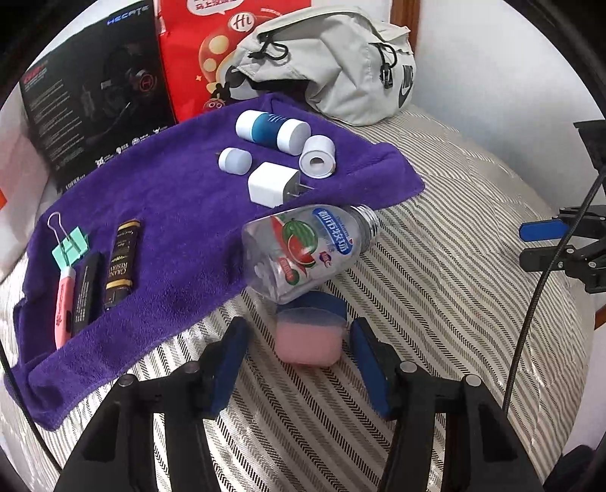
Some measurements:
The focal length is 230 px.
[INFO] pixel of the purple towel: column 181, row 212
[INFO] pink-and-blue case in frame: Yes
